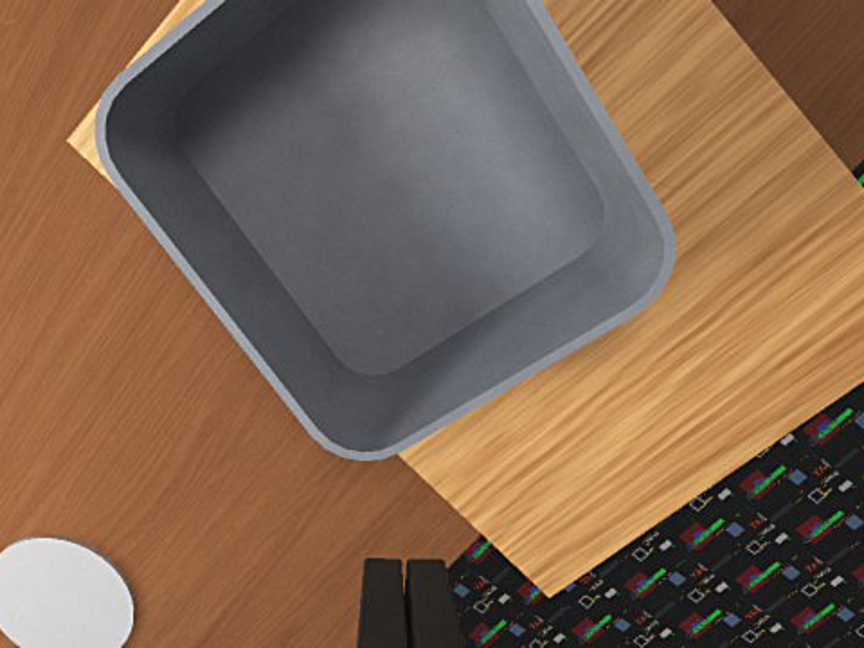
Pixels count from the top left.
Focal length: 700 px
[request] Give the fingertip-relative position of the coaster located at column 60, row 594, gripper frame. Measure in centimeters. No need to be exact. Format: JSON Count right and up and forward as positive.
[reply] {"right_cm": -20, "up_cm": -27, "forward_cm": 21}
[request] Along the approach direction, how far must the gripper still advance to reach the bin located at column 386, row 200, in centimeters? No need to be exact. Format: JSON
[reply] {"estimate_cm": 25}
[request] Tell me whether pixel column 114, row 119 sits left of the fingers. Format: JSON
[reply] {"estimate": true}
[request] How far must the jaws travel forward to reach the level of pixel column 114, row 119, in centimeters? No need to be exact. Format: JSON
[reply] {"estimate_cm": 18}
